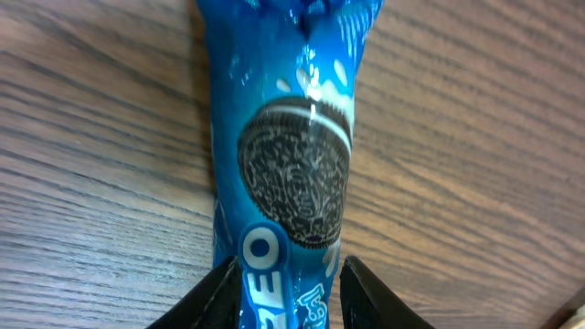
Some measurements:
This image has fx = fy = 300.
How far ahead, along the approach direction, is the Oreo packet seen at column 285, row 44 from the gripper fingers?
12mm

How much do the fingers need to go left or right to get in line with the Oreo packet seen at column 285, row 44?
left by 1mm

